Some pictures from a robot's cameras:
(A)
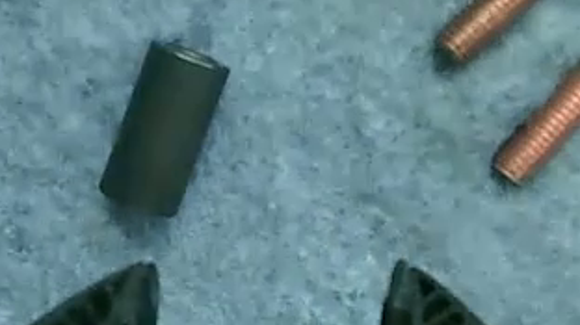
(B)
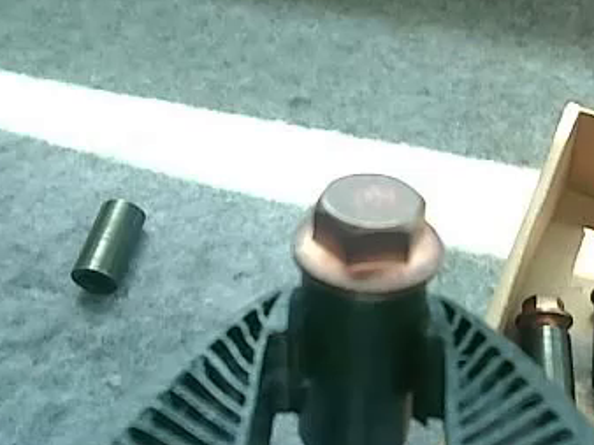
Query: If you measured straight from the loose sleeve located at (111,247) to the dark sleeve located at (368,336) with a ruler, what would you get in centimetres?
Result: ~22.2 cm
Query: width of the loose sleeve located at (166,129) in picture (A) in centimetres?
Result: Close to 1.7 cm.
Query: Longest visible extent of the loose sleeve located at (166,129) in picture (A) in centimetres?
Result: My estimate is 3.6 cm.
